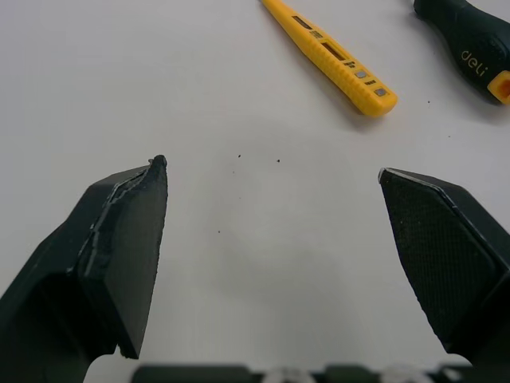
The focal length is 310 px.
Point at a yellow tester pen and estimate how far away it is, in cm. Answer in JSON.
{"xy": [362, 87], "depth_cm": 16.6}
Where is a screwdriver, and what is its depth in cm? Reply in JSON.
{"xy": [476, 36], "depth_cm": 17.8}
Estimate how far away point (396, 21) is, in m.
0.207
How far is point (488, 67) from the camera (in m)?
0.172
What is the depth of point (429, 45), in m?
0.195
